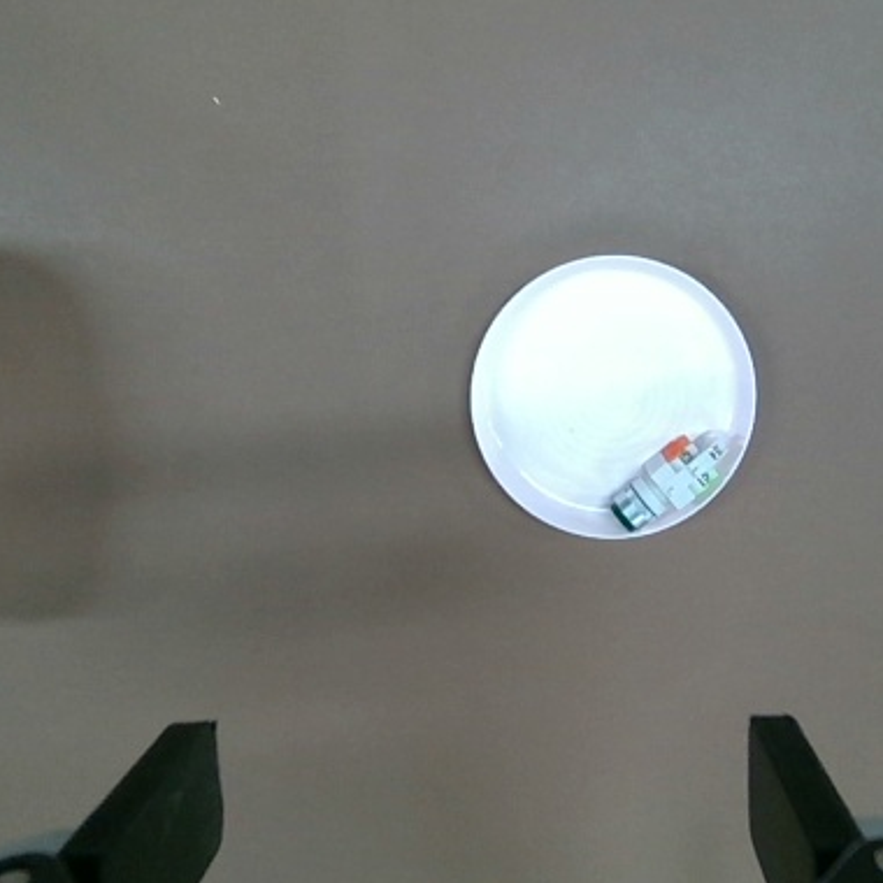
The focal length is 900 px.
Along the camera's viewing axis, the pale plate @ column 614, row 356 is 59.4 centimetres out.
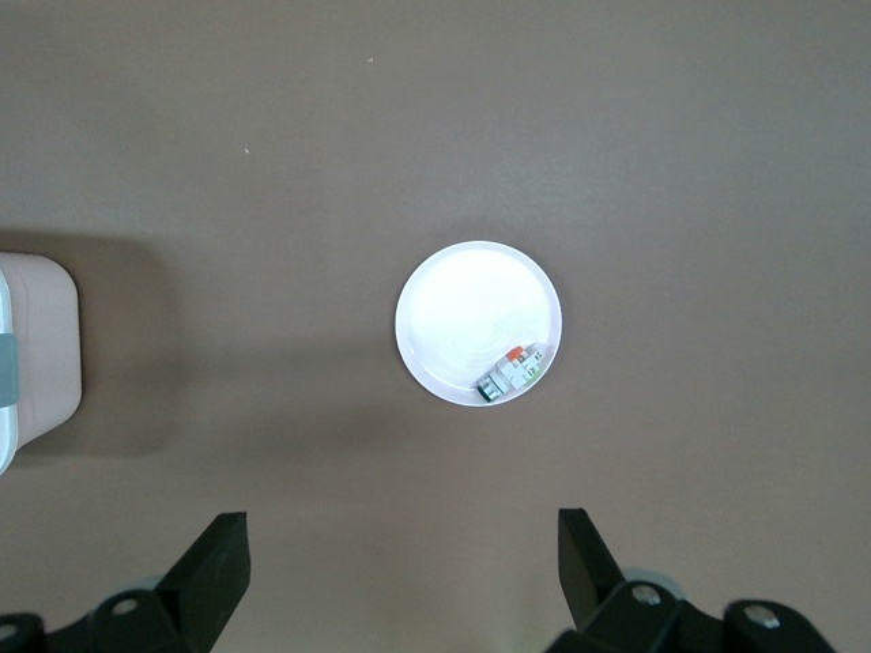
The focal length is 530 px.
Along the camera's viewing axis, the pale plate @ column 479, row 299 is 59.6 centimetres out.
